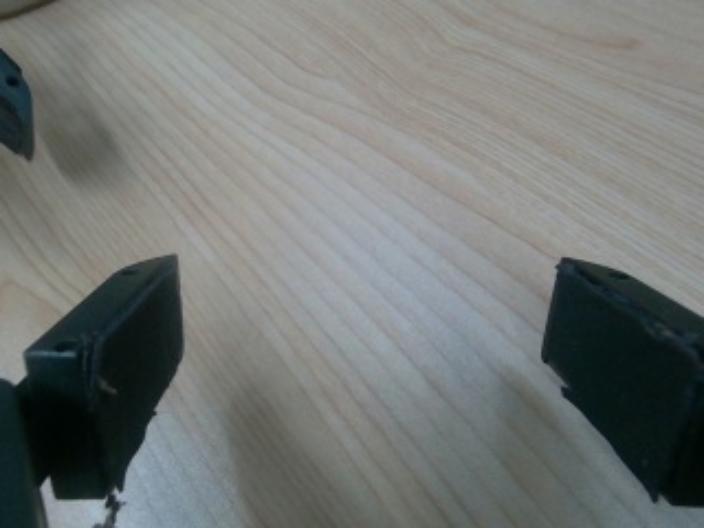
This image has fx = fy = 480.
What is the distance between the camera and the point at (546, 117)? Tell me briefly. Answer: The camera is separated from the point at (546, 117) by 16.4 centimetres.
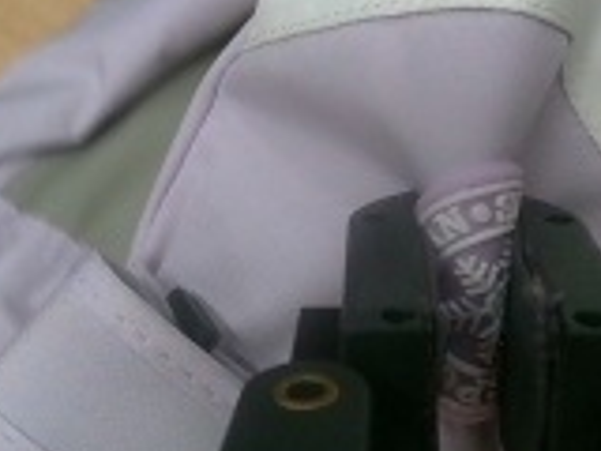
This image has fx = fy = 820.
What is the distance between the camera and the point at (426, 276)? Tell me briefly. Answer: The camera is separated from the point at (426, 276) by 8.6 centimetres.
